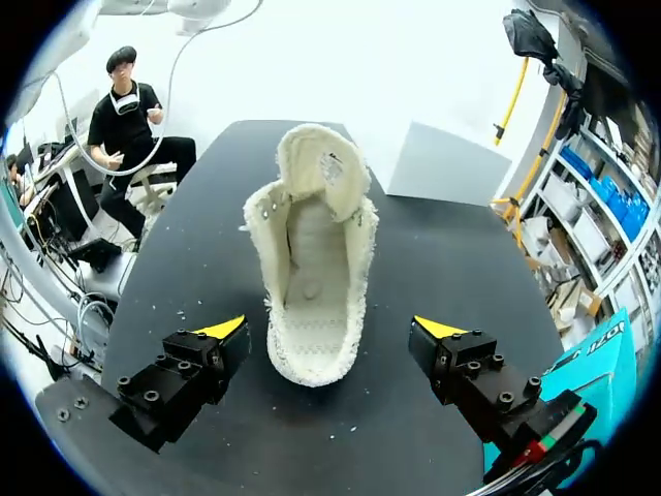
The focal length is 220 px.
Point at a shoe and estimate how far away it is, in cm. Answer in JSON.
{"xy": [285, 214], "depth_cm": 21.3}
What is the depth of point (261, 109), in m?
1.262
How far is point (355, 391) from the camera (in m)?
0.159
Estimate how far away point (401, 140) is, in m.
0.304
